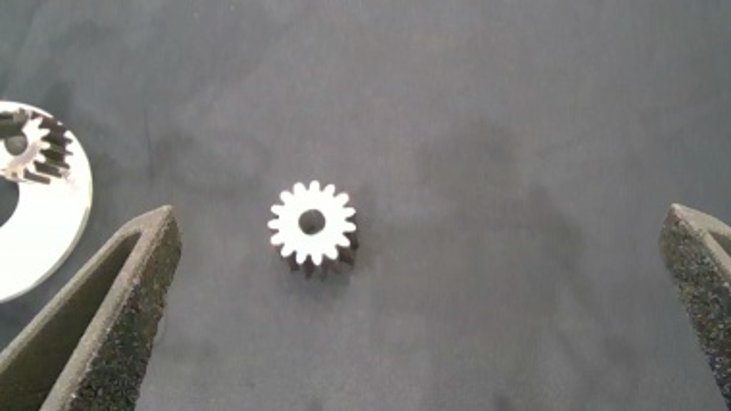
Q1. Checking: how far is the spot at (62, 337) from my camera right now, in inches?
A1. 3.5 in

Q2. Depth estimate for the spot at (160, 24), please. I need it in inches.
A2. 17.6 in

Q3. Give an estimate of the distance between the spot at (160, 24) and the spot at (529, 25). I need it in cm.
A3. 25.5 cm

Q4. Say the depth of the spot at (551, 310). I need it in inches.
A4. 14.2 in

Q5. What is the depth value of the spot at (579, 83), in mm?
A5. 415 mm

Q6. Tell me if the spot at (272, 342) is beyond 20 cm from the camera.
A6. yes

